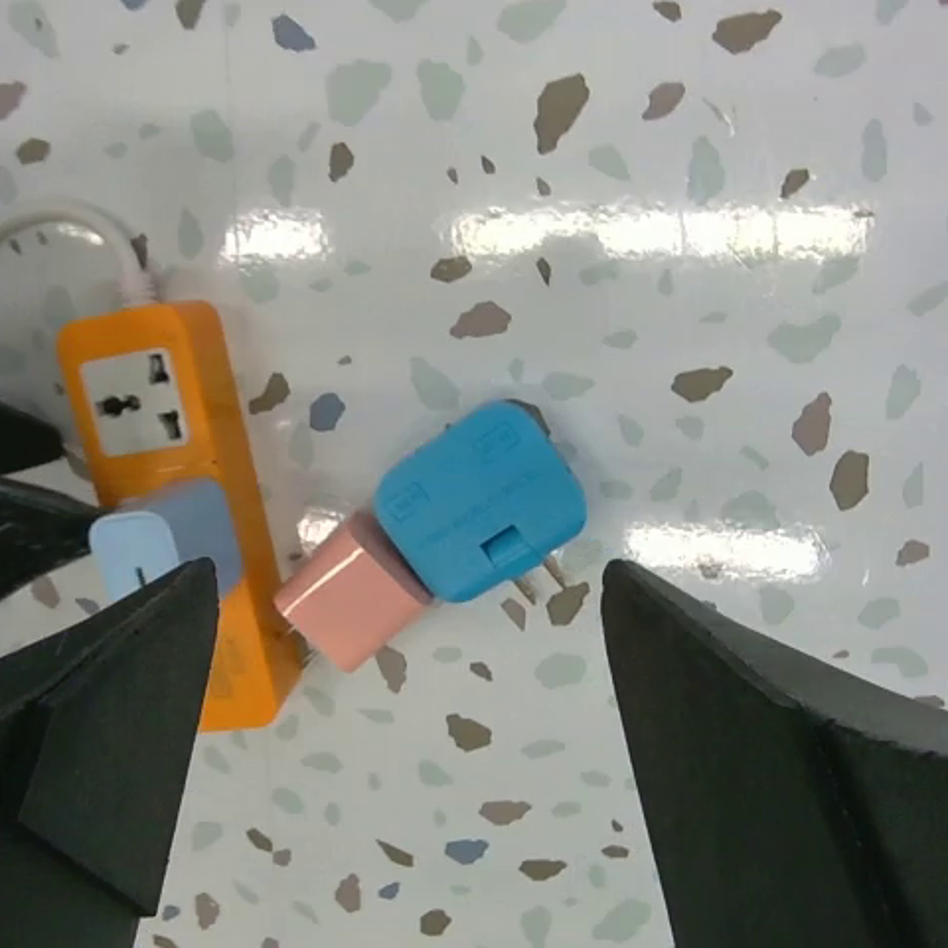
If this shot were printed on clear film and looked at from the back, would the pink block at x=352, y=597 appear on the left or right of the orange power strip at x=151, y=386?
=> Left
If the blue plug adapter at x=480, y=502 were pushed toward the right edge of the photo, would it get horizontally farther from the orange power strip at x=151, y=386?
=> Yes
